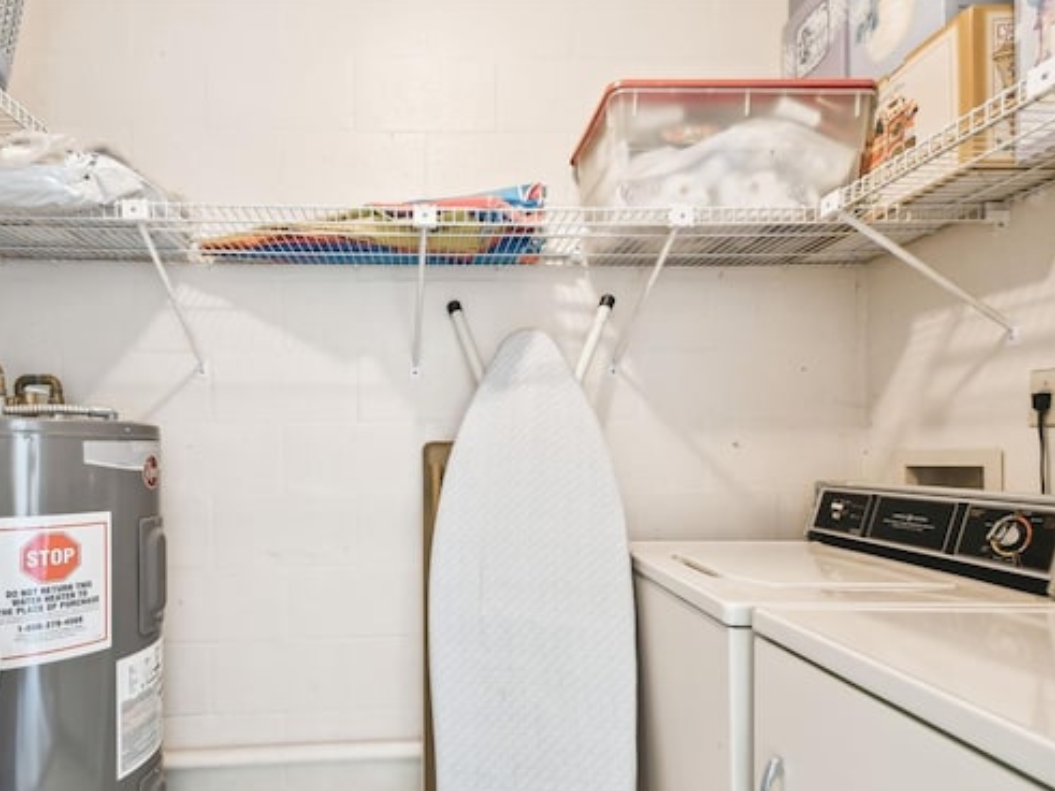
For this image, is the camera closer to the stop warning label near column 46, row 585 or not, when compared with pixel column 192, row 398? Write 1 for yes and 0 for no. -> 1
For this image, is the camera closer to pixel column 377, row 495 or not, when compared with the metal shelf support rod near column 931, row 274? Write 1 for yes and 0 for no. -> 0
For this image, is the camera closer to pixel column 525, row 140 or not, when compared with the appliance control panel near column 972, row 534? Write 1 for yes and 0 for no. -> 0
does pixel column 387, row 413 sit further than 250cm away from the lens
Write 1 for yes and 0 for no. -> 0
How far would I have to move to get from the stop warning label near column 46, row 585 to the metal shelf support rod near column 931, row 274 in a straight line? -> 59.6in
